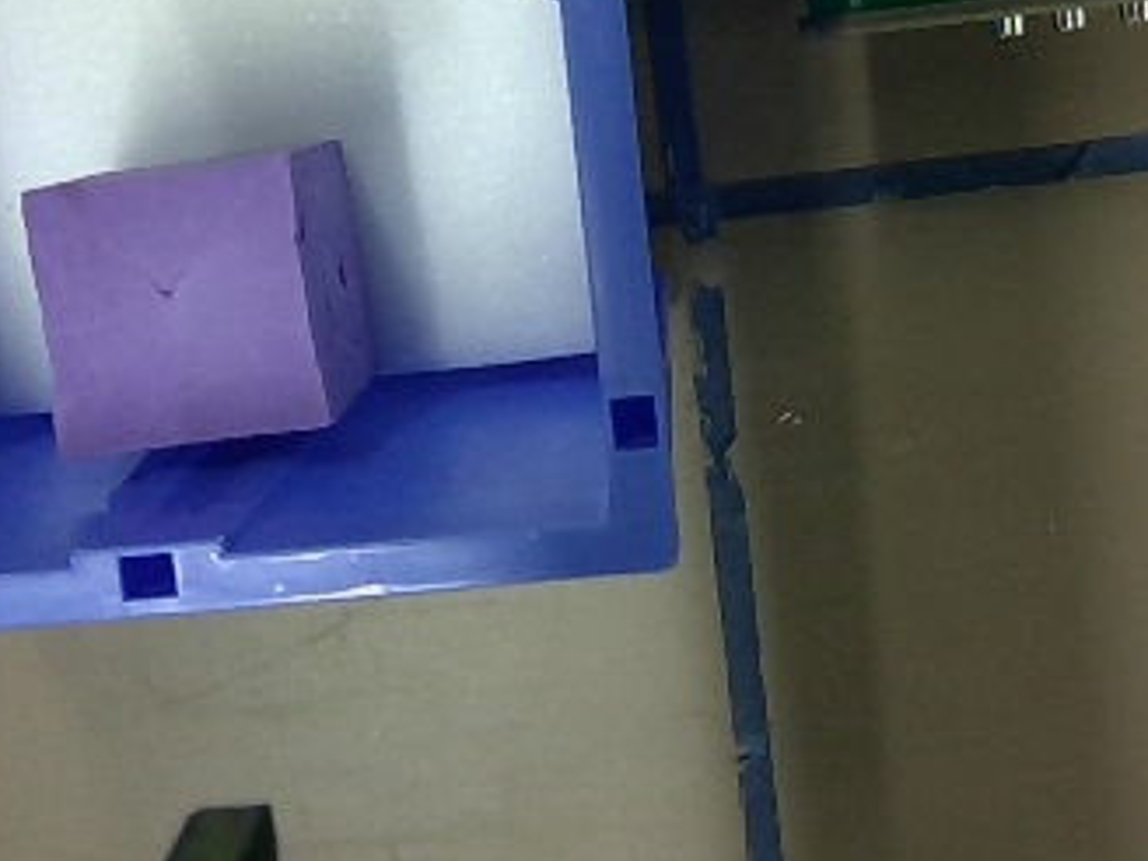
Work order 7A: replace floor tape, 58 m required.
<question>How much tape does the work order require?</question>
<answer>The work order requires 58 m of floor tape.</answer>
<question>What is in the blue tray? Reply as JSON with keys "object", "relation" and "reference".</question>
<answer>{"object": "purple block", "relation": "in", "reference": "blue tray"}</answer>
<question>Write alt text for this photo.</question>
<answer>A plastic tray with a block in it sits on a tan surface marked with strips of dark tape.</answer>
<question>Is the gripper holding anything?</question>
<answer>No, the gripper doesn't appear to be holding anything.</answer>
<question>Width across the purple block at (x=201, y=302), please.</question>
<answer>0.072m.</answer>
